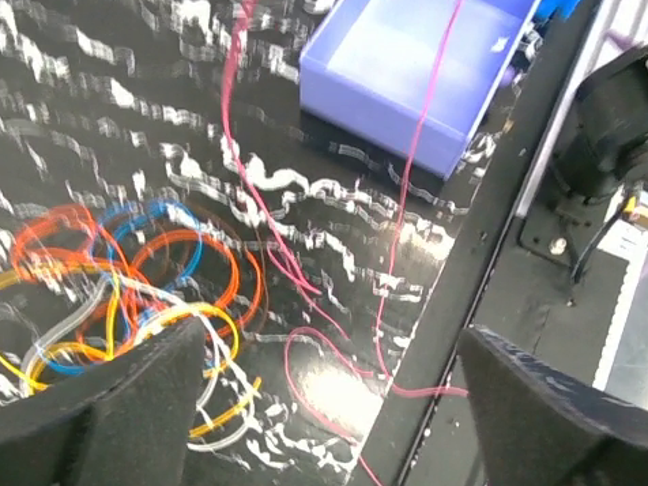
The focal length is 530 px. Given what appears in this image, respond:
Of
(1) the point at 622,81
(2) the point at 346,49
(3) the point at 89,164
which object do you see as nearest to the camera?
(1) the point at 622,81

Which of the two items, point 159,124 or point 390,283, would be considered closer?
point 390,283

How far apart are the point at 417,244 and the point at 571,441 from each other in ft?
1.37

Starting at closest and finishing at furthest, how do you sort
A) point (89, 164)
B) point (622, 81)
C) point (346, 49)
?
point (622, 81) → point (89, 164) → point (346, 49)

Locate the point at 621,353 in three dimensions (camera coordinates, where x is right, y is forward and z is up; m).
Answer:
(0.268, 0.462, -0.099)

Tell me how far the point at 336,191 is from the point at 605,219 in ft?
0.86

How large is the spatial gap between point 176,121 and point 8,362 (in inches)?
10.30

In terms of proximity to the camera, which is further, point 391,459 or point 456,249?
point 456,249

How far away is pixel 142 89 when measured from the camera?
0.54 meters

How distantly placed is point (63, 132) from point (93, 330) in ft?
0.65

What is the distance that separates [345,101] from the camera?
49.4 cm

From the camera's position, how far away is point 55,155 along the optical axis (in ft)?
1.67

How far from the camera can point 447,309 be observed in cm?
47.6

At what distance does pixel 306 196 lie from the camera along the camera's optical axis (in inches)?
19.89

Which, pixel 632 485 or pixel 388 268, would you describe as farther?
pixel 388 268

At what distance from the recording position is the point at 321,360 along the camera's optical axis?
45.1 cm

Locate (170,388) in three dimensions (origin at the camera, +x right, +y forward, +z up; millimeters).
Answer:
(-34, 116, -32)

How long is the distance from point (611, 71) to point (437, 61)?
0.658ft

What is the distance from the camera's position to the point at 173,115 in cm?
53.1

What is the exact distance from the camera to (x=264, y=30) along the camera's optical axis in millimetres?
573

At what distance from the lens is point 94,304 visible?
45.9 centimetres

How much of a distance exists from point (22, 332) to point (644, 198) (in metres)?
0.59

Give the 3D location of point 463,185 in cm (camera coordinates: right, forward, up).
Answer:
(13.7, 51.8, 5.6)
